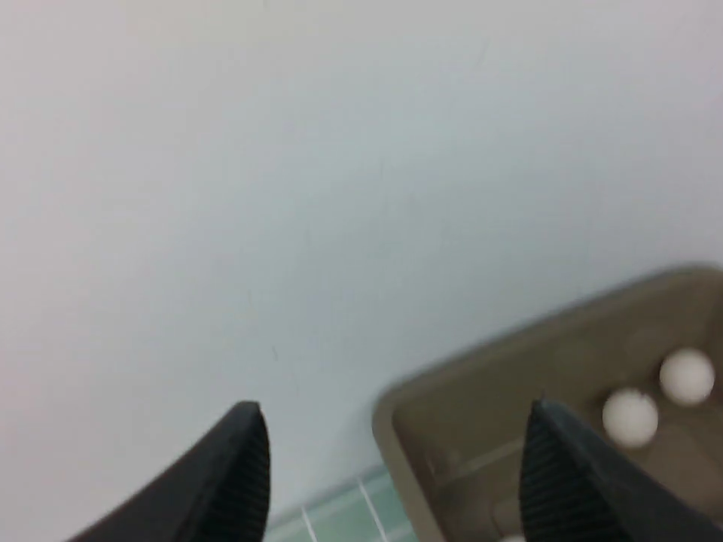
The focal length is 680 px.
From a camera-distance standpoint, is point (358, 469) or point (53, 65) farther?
point (358, 469)

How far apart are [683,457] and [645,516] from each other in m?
0.564

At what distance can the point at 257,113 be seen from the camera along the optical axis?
32.4 cm

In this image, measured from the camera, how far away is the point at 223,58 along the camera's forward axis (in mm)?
302

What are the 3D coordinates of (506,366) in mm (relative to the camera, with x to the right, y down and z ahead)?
(109, 72, 506)

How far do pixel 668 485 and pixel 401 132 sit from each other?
1.285 ft

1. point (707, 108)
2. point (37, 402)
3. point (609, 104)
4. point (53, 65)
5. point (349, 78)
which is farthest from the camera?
point (707, 108)

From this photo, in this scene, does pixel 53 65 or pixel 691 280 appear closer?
pixel 53 65

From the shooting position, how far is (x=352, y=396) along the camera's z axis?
0.470 m

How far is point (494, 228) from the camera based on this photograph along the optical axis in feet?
1.415

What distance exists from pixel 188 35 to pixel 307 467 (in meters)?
0.320

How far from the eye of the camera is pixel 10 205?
1.005 ft

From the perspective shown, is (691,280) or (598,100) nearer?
(598,100)

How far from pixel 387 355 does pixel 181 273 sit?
160mm

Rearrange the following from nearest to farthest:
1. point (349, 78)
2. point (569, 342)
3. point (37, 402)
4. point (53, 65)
point (53, 65)
point (349, 78)
point (37, 402)
point (569, 342)

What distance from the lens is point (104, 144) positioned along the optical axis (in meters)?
0.306

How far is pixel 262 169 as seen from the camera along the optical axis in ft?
1.126

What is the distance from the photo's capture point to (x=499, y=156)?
15.65 inches

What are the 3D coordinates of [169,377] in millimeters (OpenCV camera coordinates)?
(-111, 62, 397)

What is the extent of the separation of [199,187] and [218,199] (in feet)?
0.039

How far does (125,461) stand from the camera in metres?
0.421

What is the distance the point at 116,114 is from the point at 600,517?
10.82 inches

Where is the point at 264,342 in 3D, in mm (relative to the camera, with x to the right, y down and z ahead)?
(-58, 43, 411)
